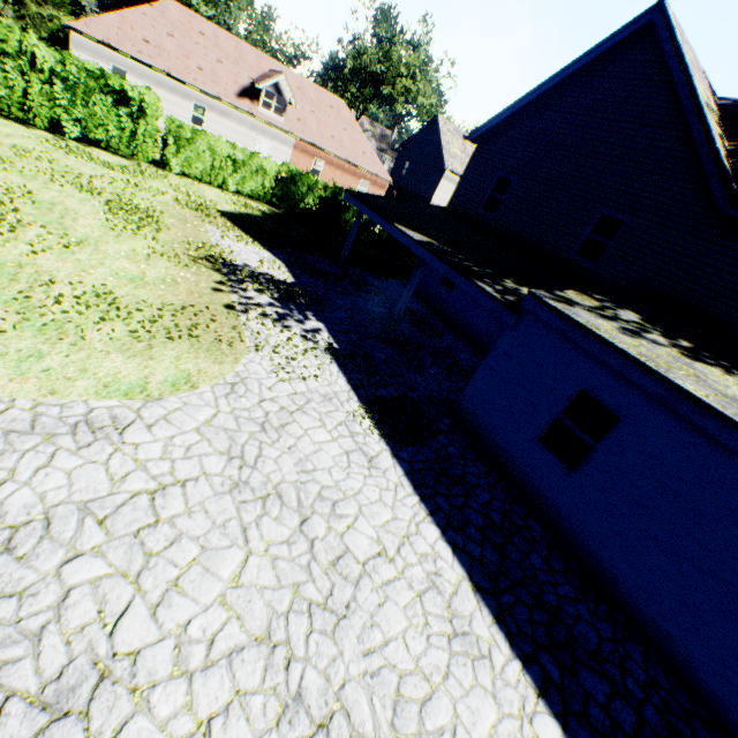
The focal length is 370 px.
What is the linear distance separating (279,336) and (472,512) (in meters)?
5.73

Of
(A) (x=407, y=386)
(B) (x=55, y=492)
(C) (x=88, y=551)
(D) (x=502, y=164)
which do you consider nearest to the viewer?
(C) (x=88, y=551)

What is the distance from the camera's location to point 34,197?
9.63 metres

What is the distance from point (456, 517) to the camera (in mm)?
6371

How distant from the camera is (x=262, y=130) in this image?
30.2 m

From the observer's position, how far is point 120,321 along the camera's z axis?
696 cm

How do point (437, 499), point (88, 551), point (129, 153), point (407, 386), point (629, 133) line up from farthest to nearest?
point (129, 153)
point (629, 133)
point (407, 386)
point (437, 499)
point (88, 551)

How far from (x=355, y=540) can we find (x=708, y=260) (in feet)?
37.0

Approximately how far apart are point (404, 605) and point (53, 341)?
6.53 metres

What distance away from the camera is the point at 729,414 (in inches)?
209

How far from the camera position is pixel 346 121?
3534 cm

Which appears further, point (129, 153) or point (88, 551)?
point (129, 153)

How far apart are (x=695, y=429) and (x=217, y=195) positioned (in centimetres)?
1967

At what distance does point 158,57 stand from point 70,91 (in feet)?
53.4

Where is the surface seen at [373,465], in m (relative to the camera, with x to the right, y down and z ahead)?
(0.07, 1.72, 6.58)

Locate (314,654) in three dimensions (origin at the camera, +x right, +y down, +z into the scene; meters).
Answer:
(-0.57, 2.96, 3.82)

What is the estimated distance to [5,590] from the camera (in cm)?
324

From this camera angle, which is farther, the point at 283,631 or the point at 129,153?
the point at 129,153

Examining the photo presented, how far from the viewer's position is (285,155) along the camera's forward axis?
31.9 meters

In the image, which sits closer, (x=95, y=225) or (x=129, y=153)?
(x=95, y=225)

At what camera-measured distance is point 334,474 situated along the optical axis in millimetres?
6012

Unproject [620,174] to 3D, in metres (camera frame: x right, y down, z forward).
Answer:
(7.81, -6.02, 11.44)

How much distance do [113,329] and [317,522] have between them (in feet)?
16.5
